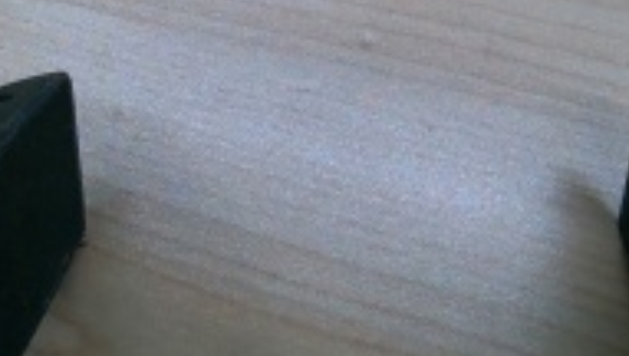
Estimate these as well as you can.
Prompt: Is the spot at 558,113 in excess of 200 millimeters from the lens? Write 1 for yes and 0 for no.
Response: 0

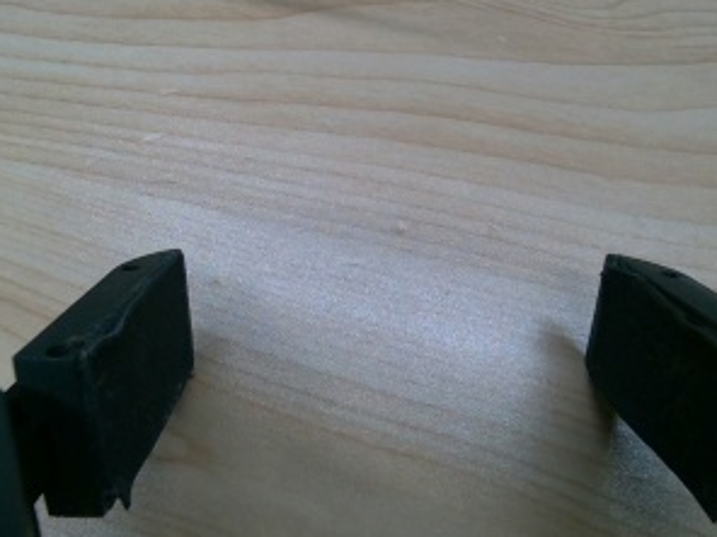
Prompt: Is the spot at 415,390 in excess of 200 millimeters from the lens? Write 1 for yes and 0 for no.
Response: 0

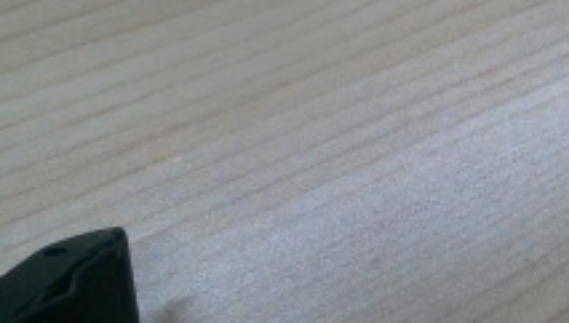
Prompt: Is the spot at 412,305 in excess of 60 millimeters from the lens? Write 1 for yes and 0 for no.
Response: 1

